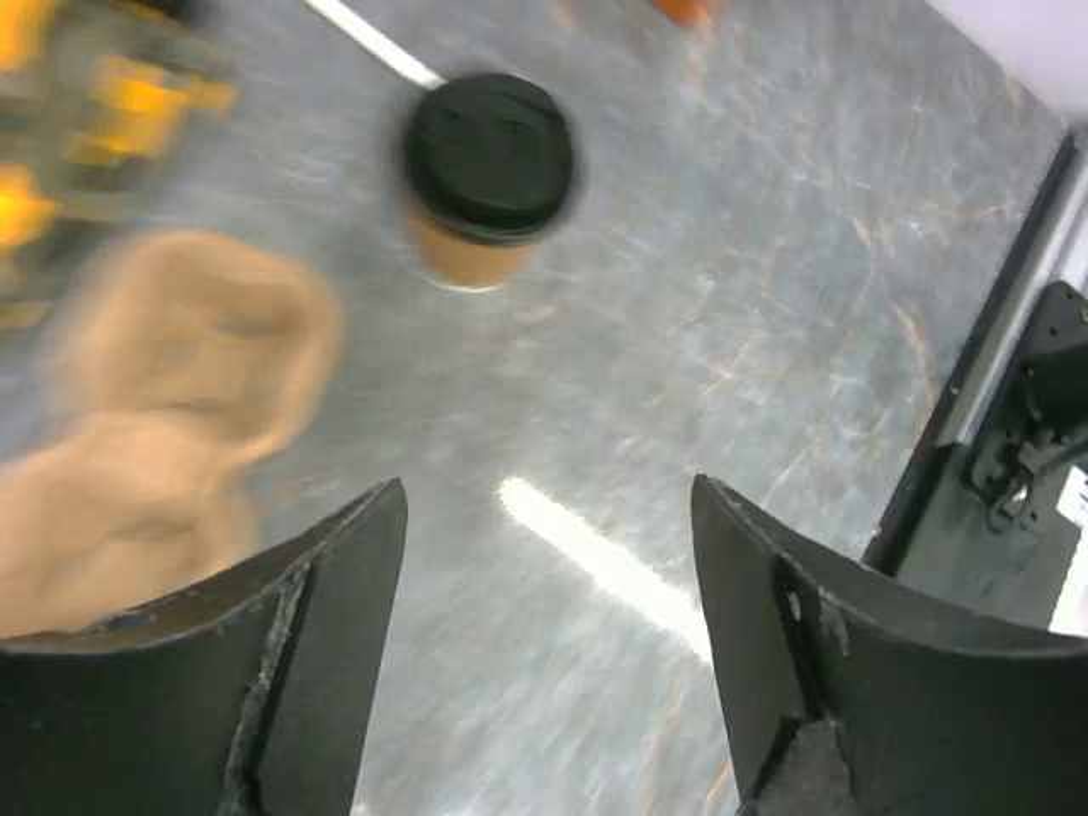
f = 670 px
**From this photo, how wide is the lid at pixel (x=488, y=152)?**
3.0 inches

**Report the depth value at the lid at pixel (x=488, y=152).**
11.6 inches

